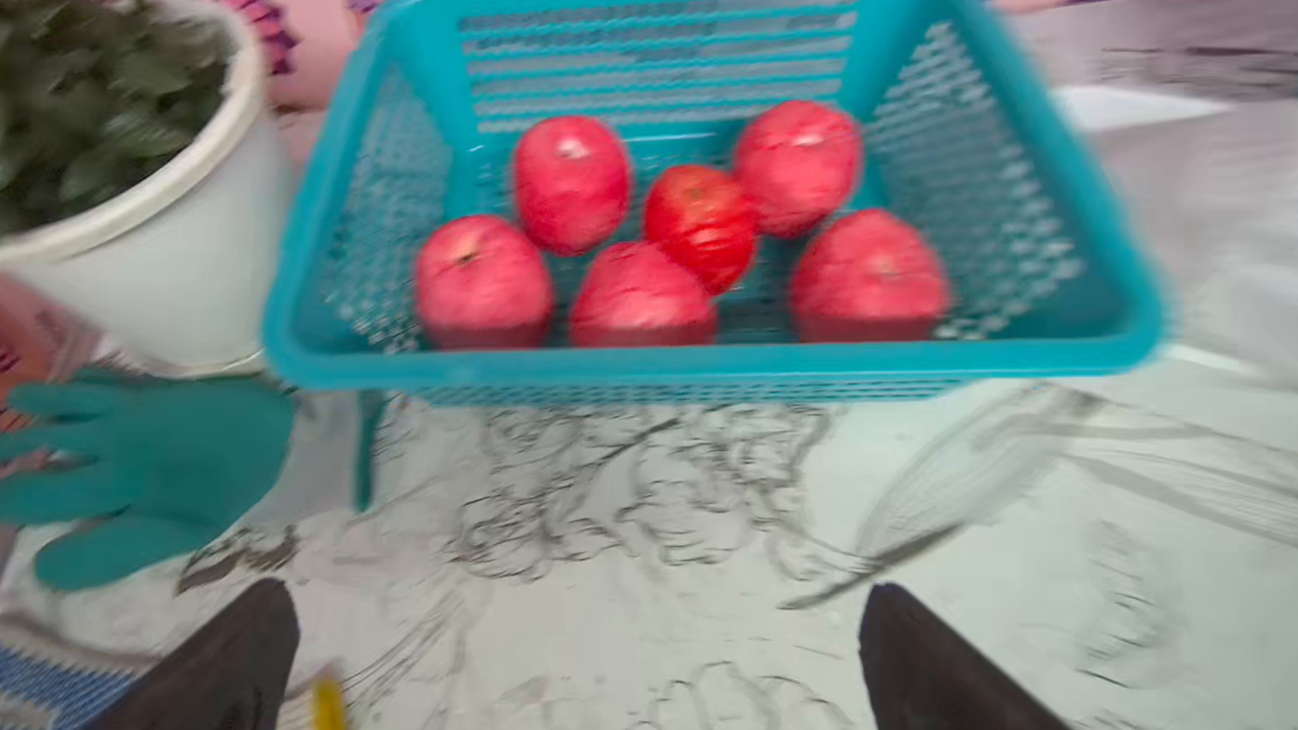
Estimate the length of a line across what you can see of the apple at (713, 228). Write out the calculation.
True size ~ 6.6 cm
Opposite edges: (657, 180), (752, 261)
Size in the image = sqrt((752 - 657)**2 + (261 - 180)**2) = 125 px
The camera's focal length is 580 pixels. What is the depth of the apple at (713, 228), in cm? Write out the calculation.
Depth = focal length * true size / size in the image = 580 * 6.6 / 125 = 30.6 cm
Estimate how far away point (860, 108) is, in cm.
38.8
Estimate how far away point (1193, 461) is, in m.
0.273
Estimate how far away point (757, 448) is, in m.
0.296
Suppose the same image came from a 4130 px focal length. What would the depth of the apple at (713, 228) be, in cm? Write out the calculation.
Depth = focal length * true size / size in the image = 4130 * 6.6 / 125 = 218.1 cm
